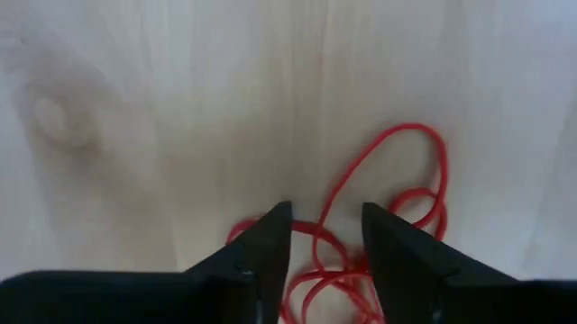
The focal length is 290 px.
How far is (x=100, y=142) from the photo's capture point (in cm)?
9.8

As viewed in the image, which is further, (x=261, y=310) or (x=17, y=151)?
(x=17, y=151)

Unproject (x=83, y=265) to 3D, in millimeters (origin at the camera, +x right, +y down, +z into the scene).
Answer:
(-82, 40, 114)

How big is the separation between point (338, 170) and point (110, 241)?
0.091m

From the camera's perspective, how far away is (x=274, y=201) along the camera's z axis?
0.352ft

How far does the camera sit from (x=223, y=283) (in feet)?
0.141

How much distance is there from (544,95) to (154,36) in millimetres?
128

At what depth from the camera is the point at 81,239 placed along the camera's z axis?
11.1cm

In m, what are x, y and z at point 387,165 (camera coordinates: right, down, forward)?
(0.034, 0.000, 0.104)

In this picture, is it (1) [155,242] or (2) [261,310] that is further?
(1) [155,242]

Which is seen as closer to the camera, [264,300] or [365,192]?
[264,300]

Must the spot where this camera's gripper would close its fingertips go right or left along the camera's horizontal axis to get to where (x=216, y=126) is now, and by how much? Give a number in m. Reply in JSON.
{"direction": "left", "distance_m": 0.035}

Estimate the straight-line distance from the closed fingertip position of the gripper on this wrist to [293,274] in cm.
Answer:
2.8

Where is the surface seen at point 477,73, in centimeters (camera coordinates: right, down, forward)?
(6.1, -3.0, 9.4)

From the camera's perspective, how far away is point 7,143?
9.7 centimetres

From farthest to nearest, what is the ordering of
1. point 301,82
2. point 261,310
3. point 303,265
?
point 303,265 → point 301,82 → point 261,310

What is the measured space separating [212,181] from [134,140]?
29 millimetres

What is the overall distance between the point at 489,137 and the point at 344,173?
0.171 feet

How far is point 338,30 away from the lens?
8.9 centimetres

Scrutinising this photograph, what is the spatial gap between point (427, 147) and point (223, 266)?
80 millimetres

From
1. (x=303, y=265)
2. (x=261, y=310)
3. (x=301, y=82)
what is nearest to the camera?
(x=261, y=310)

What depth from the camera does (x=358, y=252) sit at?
0.377 feet

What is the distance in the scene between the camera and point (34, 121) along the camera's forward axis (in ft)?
0.313

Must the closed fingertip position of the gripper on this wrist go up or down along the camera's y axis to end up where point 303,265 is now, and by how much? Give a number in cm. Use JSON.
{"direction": "down", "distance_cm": 2.1}

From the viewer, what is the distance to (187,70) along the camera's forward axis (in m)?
0.091

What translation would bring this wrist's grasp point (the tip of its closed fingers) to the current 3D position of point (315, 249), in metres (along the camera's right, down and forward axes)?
(-0.001, 0.014, 0.004)

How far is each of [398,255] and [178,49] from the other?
0.279 feet
